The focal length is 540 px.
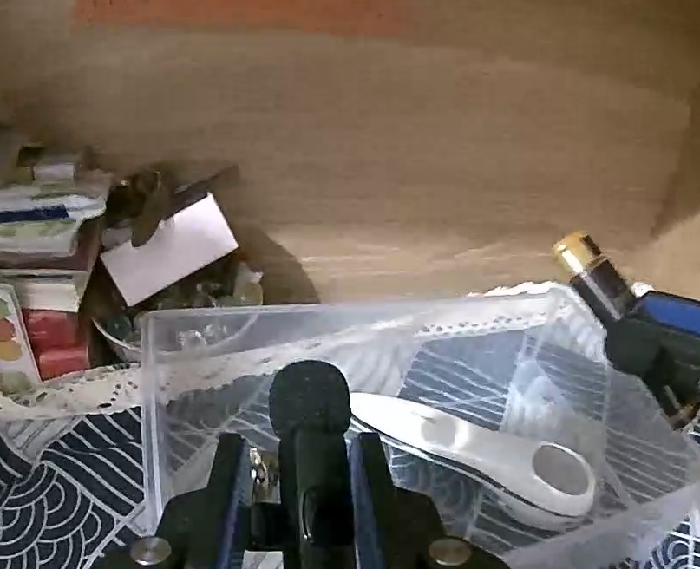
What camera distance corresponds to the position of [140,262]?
0.906 feet

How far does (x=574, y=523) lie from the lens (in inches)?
9.48

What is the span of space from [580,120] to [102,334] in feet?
1.277

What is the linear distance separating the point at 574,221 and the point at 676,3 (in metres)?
0.230

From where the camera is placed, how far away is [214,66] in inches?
11.85

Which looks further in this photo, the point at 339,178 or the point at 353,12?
the point at 339,178

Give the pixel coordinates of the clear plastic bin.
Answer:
(632, 519)

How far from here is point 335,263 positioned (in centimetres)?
40.7

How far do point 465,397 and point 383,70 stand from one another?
0.221 metres

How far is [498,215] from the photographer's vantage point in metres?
0.429

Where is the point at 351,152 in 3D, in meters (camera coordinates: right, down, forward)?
(0.002, -0.091, 0.361)

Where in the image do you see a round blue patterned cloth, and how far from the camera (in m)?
[42, 502], 0.212 m

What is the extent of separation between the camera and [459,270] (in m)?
0.449

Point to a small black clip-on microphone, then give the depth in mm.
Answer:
(316, 493), 108 mm

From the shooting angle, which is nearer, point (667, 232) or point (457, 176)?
point (457, 176)

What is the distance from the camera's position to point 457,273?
45.1 cm

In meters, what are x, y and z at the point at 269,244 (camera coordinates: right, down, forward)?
(-0.058, -0.029, 0.381)

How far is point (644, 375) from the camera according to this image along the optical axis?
0.153 meters

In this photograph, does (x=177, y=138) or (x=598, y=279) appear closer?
(x=598, y=279)

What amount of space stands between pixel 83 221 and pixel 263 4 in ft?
0.558
